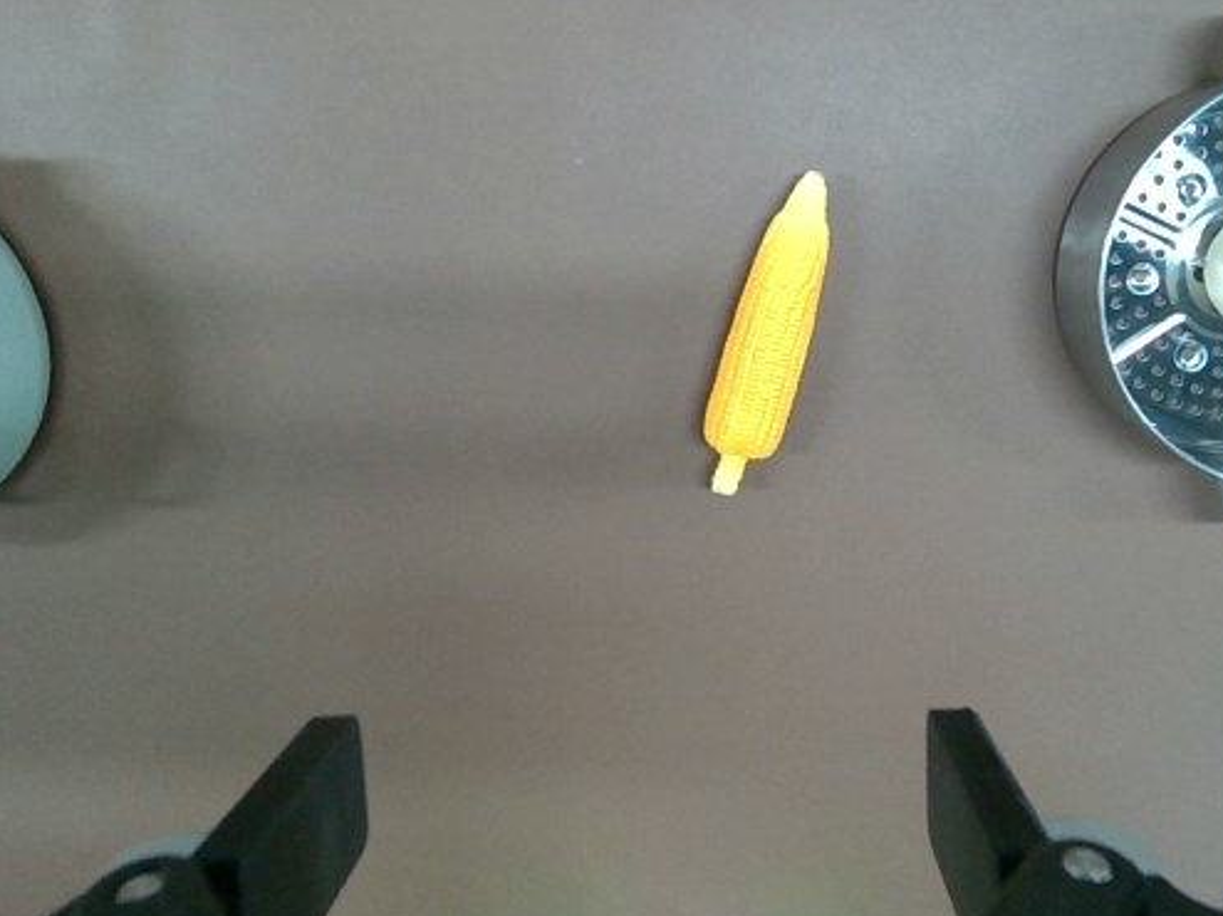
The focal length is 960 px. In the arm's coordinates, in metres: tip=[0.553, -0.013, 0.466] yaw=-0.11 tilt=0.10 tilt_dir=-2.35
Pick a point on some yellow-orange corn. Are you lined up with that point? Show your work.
Yellow-orange corn: at (771, 345)
Spot straight below the gripper: (729, 336)
Error right in the image ≈ 0.026 m
Error up in the image ≈ -0.003 m
Image right, in the arm's axes = (cos(yaw), sin(yaw)) = (cos(-0.11), sin(-0.11)) = (0.994, -0.110)
Image up, in the arm's axes = (-sin(yaw), cos(yaw)) = (0.110, 0.994)
Move = error right × image right + error up × image up = 0.026 × (0.994, -0.110) + (-0.003) × (0.110, 0.994) = (0.026, -0.006) m
Target = tip + move = (0.553, -0.013) + (0.026, -0.006) = (0.579, -0.019) m
Distance to move = √(0.026² + (-0.006)²) = 0.027 m
Lined up (within 0.02 m)? 0.027 ≥ 0.02, so no
